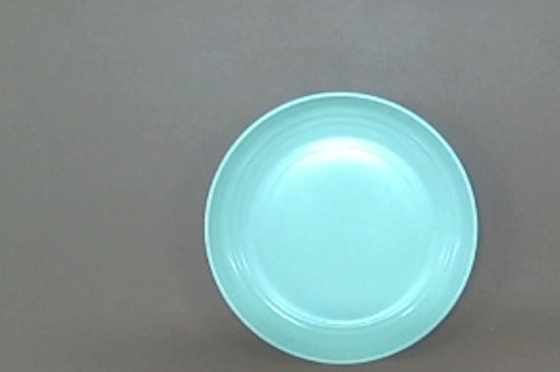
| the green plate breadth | 8 inches. |
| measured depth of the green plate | 22 inches. |
